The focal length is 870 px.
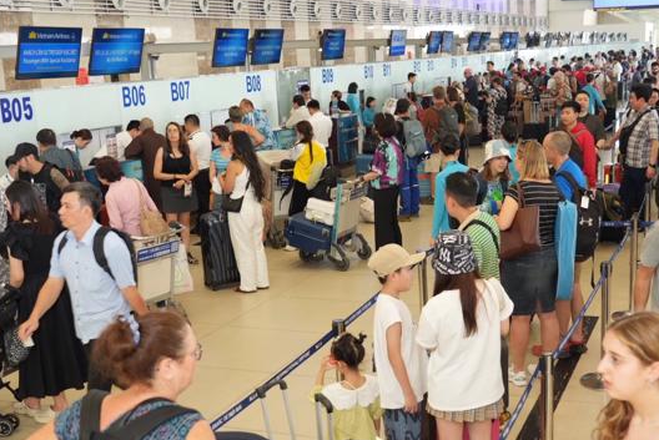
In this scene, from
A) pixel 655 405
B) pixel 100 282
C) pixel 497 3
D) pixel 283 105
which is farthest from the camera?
pixel 497 3

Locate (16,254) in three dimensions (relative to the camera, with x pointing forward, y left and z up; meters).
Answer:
(5.78, 2.01, -0.23)

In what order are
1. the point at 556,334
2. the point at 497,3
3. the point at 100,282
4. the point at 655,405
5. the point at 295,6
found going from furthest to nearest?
the point at 497,3
the point at 295,6
the point at 556,334
the point at 100,282
the point at 655,405

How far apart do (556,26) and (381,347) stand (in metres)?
48.4

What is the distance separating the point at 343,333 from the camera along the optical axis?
15.7ft

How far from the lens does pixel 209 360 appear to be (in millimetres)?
7228

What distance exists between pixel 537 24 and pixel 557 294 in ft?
142

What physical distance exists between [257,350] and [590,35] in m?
42.3

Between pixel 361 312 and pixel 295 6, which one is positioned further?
pixel 295 6

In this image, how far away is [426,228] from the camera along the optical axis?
1231cm

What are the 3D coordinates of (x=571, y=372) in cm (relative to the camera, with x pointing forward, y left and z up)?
(649, -184, -116)

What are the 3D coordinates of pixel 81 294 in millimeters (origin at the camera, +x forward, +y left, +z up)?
(5259, 1461, -446)

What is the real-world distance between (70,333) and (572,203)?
3.54 meters

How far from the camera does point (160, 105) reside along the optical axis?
1244cm

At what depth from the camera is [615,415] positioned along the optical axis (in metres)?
2.38

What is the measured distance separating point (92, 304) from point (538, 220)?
114 inches

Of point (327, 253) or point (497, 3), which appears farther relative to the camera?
point (497, 3)

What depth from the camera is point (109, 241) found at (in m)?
5.11

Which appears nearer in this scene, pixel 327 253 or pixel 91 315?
pixel 91 315

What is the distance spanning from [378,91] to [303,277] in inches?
395

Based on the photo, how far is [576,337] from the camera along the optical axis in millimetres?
6921

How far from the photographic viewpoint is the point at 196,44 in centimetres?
1343

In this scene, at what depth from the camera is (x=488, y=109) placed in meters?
20.5
